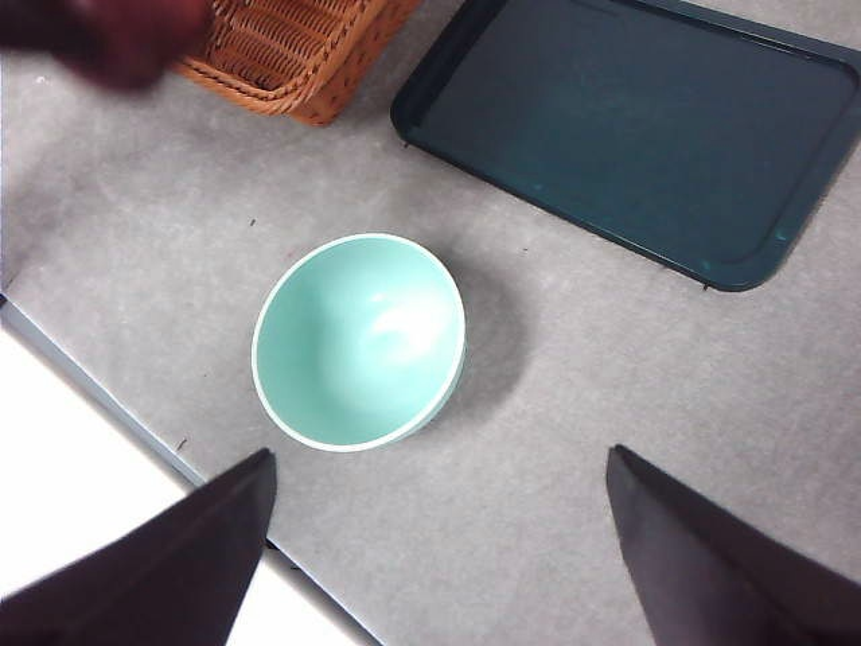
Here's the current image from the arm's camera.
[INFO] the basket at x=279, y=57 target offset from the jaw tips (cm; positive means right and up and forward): [-12.3, +9.2, +40.2]
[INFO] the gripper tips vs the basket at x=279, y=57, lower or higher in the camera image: lower
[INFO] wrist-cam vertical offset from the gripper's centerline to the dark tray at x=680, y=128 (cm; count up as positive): +4.8
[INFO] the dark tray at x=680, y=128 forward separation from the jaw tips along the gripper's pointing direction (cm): 27.7
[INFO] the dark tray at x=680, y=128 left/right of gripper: right
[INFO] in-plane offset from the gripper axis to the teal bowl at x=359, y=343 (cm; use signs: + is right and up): [-5.1, -7.6]
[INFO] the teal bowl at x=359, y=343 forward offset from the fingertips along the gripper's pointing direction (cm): 23.9
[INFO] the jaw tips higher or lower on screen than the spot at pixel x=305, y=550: higher
